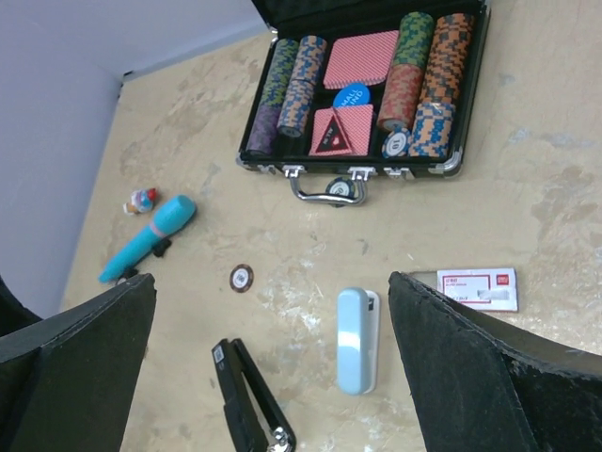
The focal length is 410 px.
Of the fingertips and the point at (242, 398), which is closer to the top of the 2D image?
the fingertips
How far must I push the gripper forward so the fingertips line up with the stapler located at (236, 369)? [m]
0.132 metres
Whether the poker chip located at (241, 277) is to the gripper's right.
no
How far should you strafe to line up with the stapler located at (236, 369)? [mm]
left 41 millimetres
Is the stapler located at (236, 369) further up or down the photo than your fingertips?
down
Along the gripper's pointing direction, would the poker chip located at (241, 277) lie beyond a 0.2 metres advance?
yes
